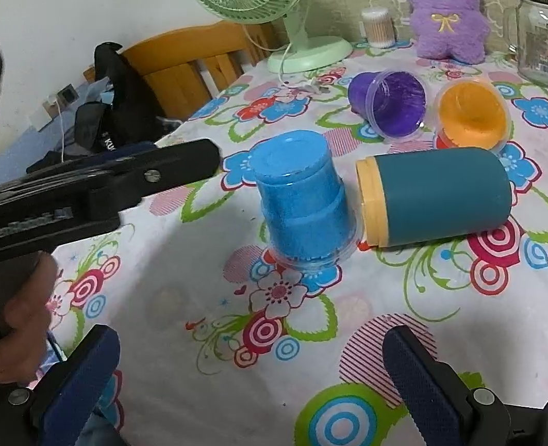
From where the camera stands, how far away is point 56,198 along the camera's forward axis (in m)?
0.088

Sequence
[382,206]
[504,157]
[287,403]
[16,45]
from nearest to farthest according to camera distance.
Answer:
[287,403]
[382,206]
[504,157]
[16,45]

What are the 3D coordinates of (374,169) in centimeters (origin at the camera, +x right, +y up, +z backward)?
(6.6, 3.5, -19.8)

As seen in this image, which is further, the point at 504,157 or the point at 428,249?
the point at 504,157

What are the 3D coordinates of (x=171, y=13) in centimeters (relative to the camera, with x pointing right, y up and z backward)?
(-27.8, 60.6, -73.5)

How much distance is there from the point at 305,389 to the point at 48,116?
1438 mm

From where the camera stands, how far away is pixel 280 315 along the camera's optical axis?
212mm

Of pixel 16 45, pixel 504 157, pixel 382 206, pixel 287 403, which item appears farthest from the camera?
pixel 16 45

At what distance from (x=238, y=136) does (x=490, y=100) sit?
30.8 cm

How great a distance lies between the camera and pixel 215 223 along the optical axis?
30.1 cm

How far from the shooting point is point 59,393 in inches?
2.39

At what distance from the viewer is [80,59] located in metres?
1.081

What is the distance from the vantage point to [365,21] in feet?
1.629

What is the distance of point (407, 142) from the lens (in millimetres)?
299

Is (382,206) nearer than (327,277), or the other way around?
(382,206)

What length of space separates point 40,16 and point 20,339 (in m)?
1.442

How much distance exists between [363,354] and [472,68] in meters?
0.452

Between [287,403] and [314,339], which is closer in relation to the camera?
[287,403]

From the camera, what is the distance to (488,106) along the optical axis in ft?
0.763

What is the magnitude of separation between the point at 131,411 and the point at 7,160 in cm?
132.4

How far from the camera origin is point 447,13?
0.355 m

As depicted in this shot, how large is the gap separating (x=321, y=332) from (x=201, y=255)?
5.27 inches

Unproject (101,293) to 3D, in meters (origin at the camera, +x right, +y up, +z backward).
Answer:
(-0.174, -0.071, -0.283)
